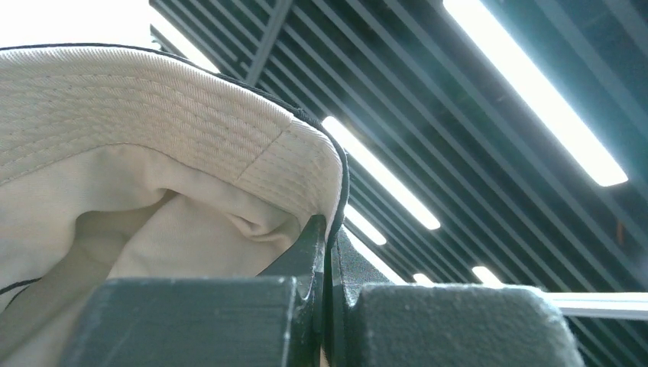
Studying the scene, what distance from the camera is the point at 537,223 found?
6.702ft

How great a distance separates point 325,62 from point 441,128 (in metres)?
0.807

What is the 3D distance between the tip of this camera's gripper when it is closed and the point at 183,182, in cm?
7.9

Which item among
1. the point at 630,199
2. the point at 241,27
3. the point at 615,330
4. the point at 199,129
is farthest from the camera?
the point at 615,330

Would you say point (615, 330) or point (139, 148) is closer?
point (139, 148)

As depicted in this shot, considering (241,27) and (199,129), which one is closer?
(199,129)

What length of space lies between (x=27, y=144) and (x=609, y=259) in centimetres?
258.8

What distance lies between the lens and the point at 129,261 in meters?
0.171

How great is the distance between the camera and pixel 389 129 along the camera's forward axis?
6.958 ft

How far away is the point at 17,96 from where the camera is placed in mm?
129

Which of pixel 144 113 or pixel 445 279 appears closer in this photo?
pixel 144 113

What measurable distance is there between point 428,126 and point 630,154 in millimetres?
958

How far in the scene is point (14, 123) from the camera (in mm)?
134

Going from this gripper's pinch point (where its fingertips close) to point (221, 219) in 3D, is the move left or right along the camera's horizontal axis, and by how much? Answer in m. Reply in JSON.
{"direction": "left", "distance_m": 0.058}

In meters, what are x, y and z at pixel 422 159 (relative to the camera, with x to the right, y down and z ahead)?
(0.611, -0.180, 2.169)

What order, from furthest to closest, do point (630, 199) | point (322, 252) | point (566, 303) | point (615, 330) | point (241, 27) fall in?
point (615, 330) → point (241, 27) → point (630, 199) → point (566, 303) → point (322, 252)

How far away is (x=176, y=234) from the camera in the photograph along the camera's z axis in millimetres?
177

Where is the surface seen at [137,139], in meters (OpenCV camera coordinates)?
(-0.094, -0.023, 0.161)

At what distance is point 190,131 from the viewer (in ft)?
0.494

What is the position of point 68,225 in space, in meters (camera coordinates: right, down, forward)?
(-0.132, 0.019, 0.165)

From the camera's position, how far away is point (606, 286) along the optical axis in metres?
2.075

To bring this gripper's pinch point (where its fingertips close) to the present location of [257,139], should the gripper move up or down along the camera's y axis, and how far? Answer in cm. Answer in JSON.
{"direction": "up", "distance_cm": 3.9}

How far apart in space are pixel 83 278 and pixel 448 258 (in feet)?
9.342

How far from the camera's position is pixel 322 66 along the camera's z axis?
212.3 centimetres

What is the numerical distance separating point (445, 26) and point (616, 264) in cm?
172.2

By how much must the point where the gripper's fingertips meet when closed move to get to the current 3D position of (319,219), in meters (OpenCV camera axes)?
(-0.004, -0.005, -0.010)

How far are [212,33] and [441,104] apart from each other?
5.562ft
